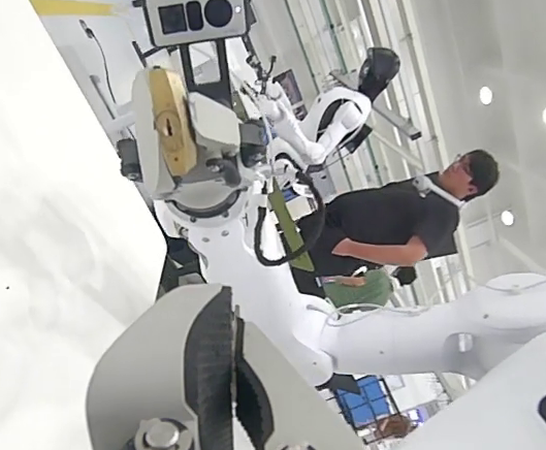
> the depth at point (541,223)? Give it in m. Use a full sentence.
The estimated depth of point (541,223) from the camera is 5.629 metres.
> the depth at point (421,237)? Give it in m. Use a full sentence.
The estimated depth of point (421,237) from the camera is 2.021 metres.
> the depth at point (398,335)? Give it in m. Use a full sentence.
The estimated depth of point (398,335) from the camera is 0.629 metres.
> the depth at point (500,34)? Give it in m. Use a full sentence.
The estimated depth of point (500,34) from the camera is 5.280 metres.
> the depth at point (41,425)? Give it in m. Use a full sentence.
The estimated depth of point (41,425) from the camera is 0.315 metres.
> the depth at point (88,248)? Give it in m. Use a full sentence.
The estimated depth of point (88,248) from the camera is 0.521 metres.
